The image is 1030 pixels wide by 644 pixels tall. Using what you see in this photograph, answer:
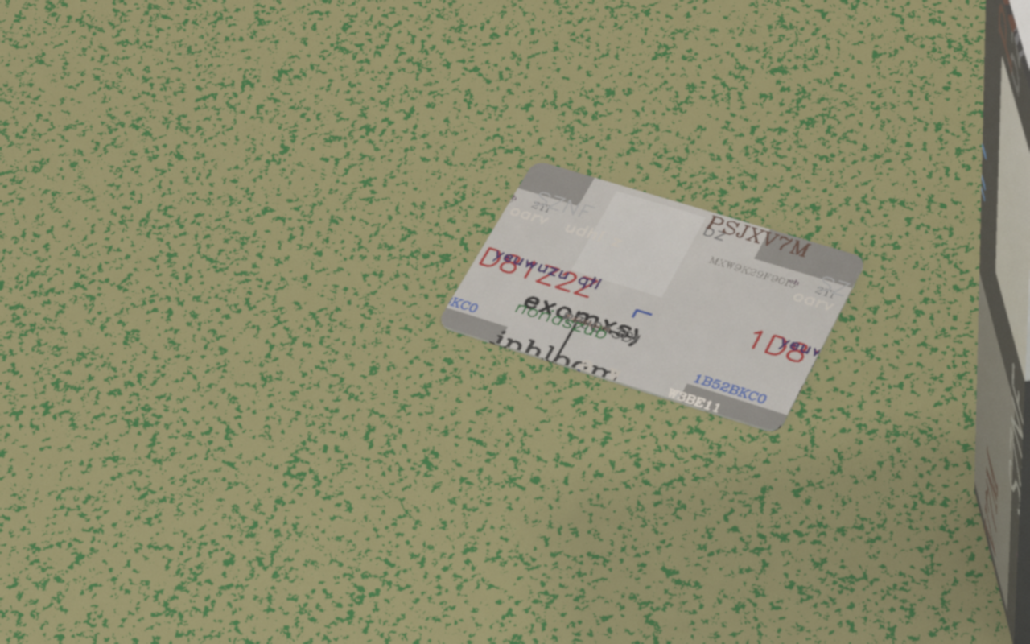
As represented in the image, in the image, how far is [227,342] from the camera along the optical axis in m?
0.756

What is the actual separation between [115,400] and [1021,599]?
0.712ft

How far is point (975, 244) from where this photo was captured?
2.466 ft

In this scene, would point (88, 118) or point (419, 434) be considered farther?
point (88, 118)

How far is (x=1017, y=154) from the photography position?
577mm

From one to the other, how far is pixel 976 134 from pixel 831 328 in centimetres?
6.8

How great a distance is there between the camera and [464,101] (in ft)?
2.610

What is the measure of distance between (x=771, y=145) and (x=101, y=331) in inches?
6.54

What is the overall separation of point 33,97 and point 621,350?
17.3 centimetres

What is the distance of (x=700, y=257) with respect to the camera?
75.6 centimetres

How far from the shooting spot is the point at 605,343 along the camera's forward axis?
743 millimetres

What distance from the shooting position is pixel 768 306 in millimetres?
745

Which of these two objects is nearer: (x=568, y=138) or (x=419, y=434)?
(x=419, y=434)

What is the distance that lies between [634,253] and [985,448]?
0.377 feet

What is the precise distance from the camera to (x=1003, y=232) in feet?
1.996

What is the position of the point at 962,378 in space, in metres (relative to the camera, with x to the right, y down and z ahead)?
(0.101, 0.013, 0.728)

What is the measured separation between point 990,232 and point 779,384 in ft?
0.381

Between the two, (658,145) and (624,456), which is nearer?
(624,456)

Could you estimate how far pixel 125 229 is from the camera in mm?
780

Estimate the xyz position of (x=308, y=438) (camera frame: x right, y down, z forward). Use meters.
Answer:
(-0.047, 0.027, 0.736)

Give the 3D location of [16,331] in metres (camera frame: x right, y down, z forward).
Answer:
(-0.118, 0.002, 0.764)
